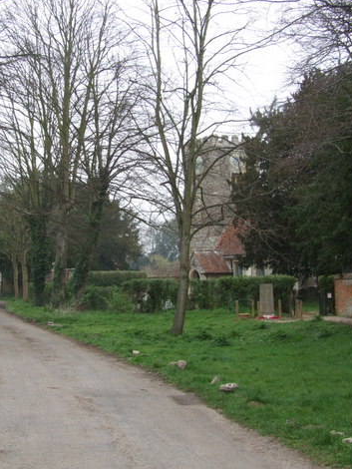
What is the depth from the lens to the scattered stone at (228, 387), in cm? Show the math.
Edge pixels: (218, 388), (238, 386)
Real size across the line of sight ≈ 35.9 cm
Size in the image = √((238 − 218)² + (388 − 386)²) = 20 px
Focal length ≈ 590 px
Distance = focal length × real size ÷ size in the image = 590 × 35.9 ÷ 20 = 1059.0 cm
